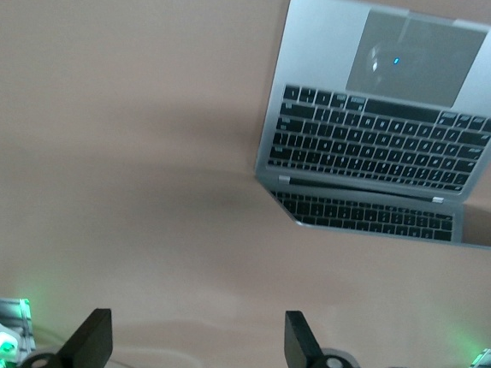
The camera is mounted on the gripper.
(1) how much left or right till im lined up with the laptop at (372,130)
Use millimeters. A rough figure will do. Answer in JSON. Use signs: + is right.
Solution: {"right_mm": 198}
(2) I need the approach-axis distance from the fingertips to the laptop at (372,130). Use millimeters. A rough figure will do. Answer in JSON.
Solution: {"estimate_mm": 255}
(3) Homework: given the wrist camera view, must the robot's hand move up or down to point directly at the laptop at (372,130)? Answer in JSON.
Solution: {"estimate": "up"}
